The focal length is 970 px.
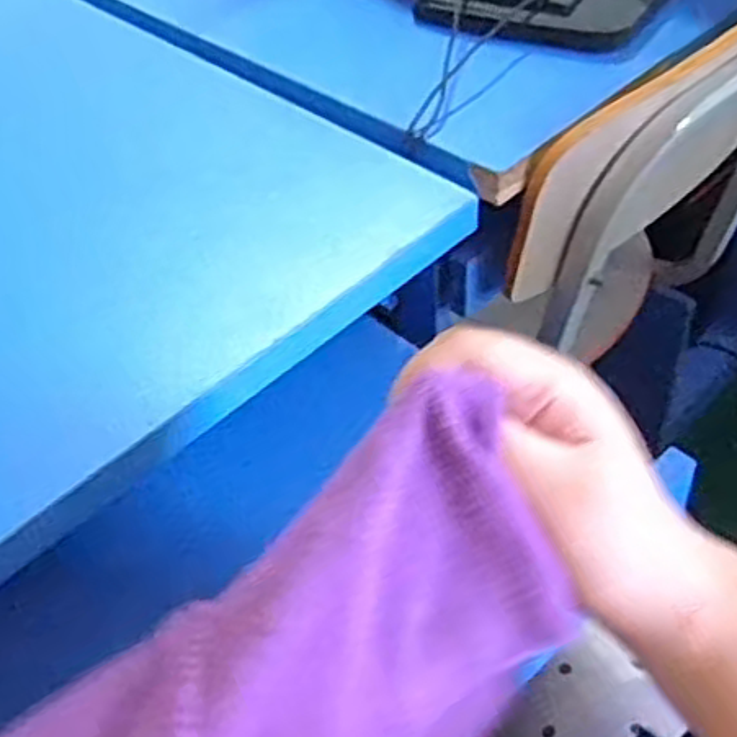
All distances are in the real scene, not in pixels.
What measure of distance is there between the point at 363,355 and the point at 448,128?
5.86 inches

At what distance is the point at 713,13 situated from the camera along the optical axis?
2.183 ft

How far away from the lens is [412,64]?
2.064 ft

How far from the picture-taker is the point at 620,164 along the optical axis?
60.6 cm

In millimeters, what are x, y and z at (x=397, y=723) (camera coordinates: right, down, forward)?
(8, 104, 298)

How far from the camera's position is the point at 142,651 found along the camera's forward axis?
0.901 ft

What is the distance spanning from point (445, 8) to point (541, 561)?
470 mm

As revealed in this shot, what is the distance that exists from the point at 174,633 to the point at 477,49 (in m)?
0.473

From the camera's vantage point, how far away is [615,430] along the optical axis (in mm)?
324

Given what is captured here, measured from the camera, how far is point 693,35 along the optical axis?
66.3cm

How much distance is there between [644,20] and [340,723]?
0.544m

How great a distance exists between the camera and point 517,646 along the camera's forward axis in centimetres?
32.0

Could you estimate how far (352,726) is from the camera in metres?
0.282

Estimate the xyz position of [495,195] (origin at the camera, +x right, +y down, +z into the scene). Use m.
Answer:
(0.074, -0.102, 0.565)

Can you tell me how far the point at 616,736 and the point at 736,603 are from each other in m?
0.203

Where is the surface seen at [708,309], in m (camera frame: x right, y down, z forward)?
(0.438, -0.080, 1.279)

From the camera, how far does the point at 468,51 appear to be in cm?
63.0
